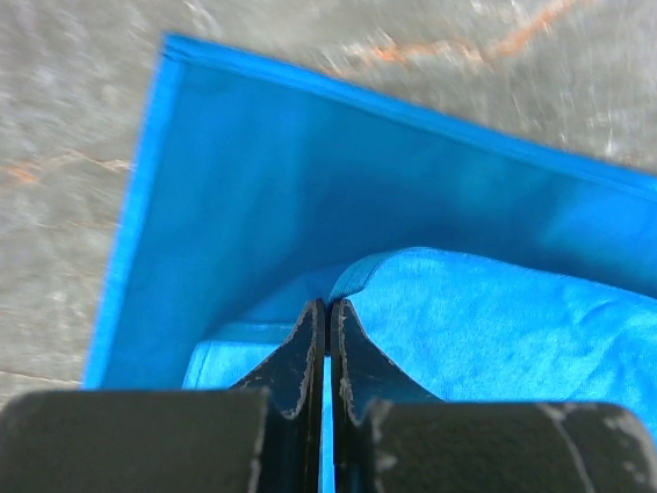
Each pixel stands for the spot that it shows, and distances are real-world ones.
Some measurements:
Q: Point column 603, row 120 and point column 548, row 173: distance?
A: 3 centimetres
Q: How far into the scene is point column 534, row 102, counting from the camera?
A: 19 centimetres
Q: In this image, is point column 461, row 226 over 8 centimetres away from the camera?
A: yes
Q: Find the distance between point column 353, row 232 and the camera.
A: 20 centimetres
